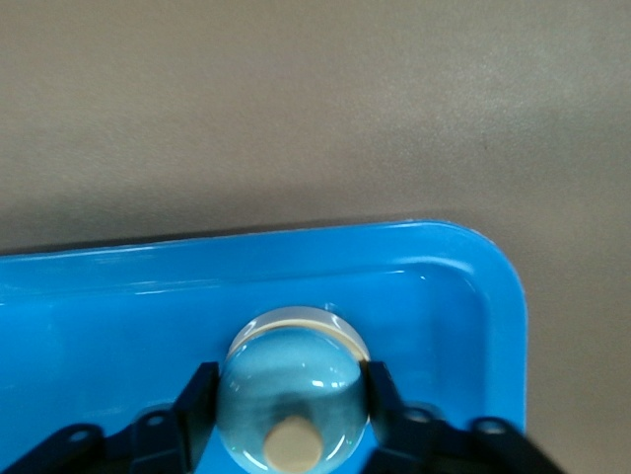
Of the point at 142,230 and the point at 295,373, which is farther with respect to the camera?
the point at 142,230

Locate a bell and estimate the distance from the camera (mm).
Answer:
(295, 385), 129 mm

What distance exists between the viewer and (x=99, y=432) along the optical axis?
0.11 m

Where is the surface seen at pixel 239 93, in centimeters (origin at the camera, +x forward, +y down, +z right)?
(14.3, -5.5, -3.0)

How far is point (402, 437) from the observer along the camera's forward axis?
3.95 inches

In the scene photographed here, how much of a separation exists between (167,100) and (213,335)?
0.10 meters

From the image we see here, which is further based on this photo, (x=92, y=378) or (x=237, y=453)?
(x=92, y=378)

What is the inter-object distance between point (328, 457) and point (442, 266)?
7.6 cm

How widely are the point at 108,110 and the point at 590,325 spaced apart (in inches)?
8.42

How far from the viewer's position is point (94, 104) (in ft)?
0.47

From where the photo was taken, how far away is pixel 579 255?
6.09 inches

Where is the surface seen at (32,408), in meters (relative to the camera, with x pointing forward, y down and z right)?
(0.166, 0.074, -0.125)

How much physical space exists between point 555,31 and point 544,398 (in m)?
0.15

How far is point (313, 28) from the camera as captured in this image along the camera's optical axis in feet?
0.46

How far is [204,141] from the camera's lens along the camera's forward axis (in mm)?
147

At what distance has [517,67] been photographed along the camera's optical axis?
5.57 inches

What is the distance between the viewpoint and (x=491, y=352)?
12.9cm

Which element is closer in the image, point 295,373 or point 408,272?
point 295,373
